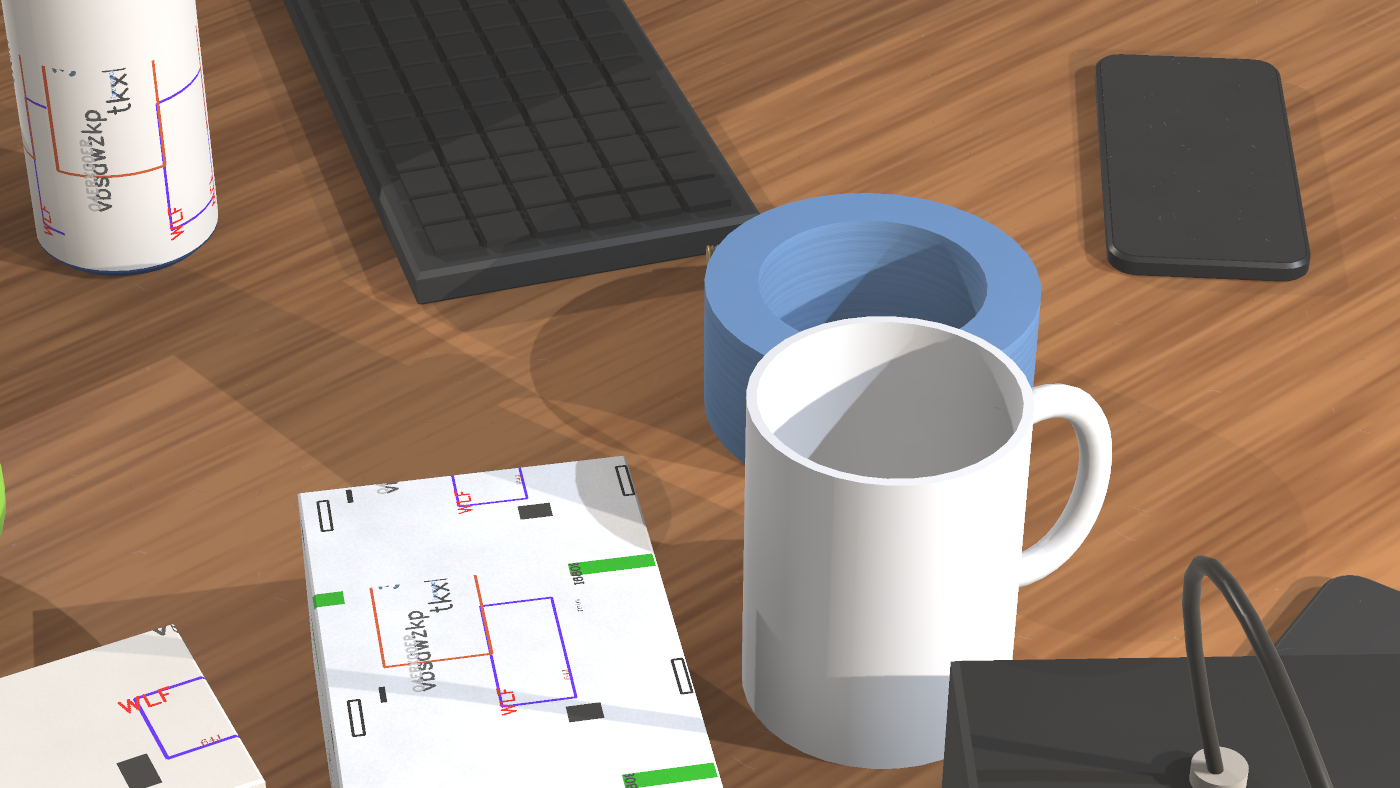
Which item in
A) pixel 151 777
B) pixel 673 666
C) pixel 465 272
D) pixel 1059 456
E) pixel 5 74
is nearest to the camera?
pixel 151 777

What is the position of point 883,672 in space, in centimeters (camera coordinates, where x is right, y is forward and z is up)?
(5.2, 84.2, -7.9)

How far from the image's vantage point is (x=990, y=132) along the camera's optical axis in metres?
1.155

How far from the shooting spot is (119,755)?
2.488 feet

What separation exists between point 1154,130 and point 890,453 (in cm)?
29.8

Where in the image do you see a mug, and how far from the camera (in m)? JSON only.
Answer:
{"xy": [892, 550], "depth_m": 0.816}

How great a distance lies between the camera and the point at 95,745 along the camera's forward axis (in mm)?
761

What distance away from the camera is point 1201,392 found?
3.334 feet

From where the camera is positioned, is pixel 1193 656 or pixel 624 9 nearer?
pixel 1193 656

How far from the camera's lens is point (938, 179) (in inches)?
44.38

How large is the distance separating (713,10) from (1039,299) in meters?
0.307

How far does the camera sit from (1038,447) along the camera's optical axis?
3.250 ft

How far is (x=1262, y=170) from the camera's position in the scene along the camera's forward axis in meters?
1.118

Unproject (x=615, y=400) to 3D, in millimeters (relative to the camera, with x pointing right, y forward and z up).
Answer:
(-29, 1011, -2)

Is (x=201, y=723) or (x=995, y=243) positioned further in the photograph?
(x=995, y=243)

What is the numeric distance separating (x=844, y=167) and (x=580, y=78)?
11.0cm

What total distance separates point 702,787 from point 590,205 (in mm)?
362

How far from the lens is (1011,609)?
2.821 feet
